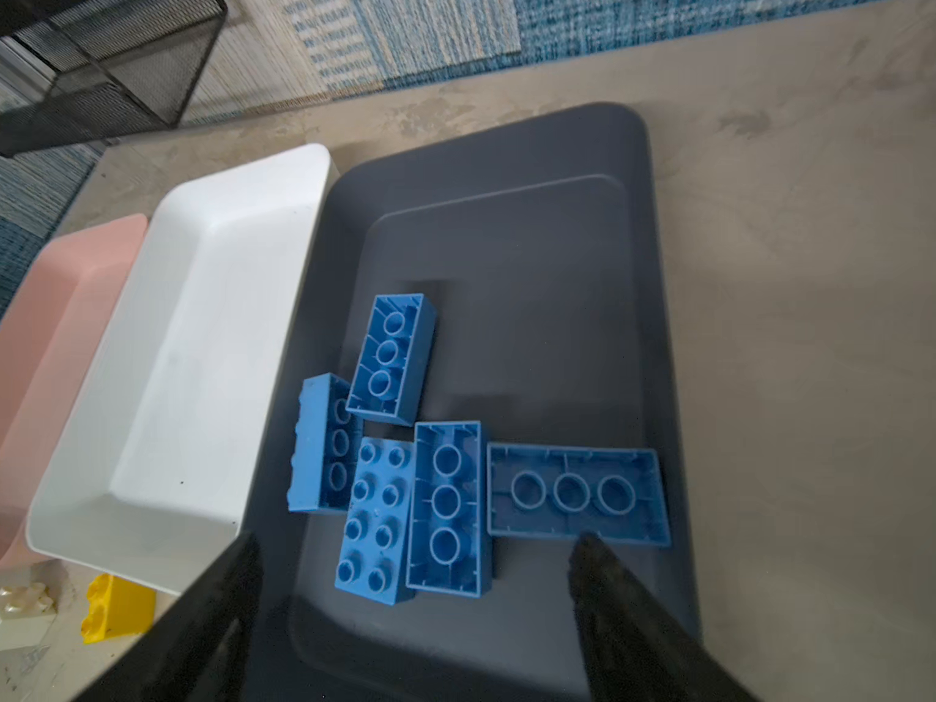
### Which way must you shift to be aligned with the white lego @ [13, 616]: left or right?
left

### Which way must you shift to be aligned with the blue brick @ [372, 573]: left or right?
left

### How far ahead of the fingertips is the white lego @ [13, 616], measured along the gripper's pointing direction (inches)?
around 3.9 in

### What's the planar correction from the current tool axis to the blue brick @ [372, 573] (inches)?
0.7 in left, 3.2 in down

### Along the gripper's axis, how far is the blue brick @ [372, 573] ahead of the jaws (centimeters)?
around 5.4 cm

